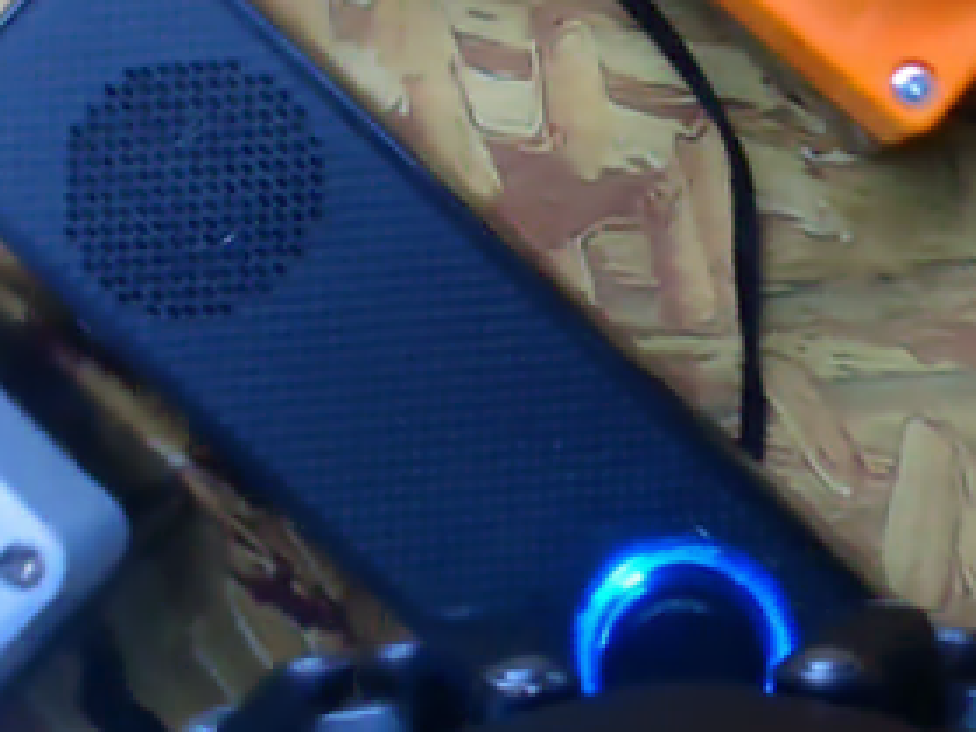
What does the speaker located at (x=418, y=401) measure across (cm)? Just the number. 6
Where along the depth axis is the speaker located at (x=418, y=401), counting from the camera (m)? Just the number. 0.27
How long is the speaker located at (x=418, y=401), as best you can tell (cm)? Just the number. 15
